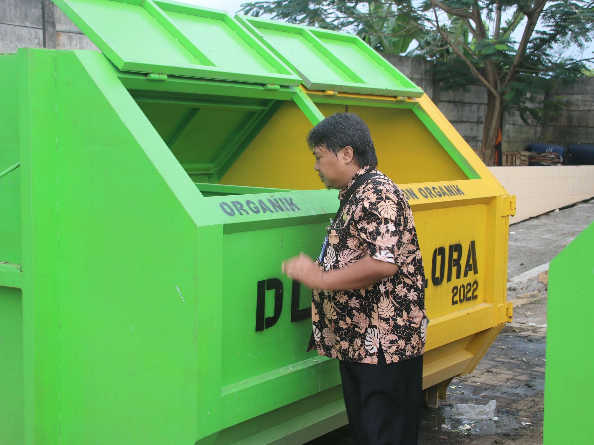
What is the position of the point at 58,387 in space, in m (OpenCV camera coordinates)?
(-0.79, 0.55, 2.07)

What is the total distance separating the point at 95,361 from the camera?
6.52 feet

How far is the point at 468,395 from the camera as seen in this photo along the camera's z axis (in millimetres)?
3776

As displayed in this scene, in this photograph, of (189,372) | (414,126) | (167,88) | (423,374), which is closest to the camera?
(189,372)

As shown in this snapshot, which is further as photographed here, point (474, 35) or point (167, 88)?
point (474, 35)

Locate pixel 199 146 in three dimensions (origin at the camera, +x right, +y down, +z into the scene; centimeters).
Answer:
(-49, -38, 312)

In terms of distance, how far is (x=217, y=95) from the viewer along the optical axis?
9.38 ft

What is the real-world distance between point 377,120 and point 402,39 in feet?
27.5

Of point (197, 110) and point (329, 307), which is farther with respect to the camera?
point (197, 110)

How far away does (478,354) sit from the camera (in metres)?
3.28

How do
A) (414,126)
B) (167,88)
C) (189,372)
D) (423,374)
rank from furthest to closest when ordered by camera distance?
(414,126), (423,374), (167,88), (189,372)

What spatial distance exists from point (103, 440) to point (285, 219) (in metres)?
0.92

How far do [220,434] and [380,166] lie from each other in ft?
6.40

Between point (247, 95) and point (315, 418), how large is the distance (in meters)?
1.27

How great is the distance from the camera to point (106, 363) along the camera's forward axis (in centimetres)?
196

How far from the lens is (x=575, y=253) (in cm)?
137

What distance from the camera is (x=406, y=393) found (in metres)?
2.04

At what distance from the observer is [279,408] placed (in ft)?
7.09

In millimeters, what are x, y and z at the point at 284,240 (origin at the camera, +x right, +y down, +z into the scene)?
(-42, 60, 2095)

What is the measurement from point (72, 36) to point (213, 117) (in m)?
2.42

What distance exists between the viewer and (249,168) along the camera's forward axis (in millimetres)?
3158

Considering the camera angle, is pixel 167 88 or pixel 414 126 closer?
pixel 167 88

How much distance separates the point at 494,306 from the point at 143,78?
6.86ft
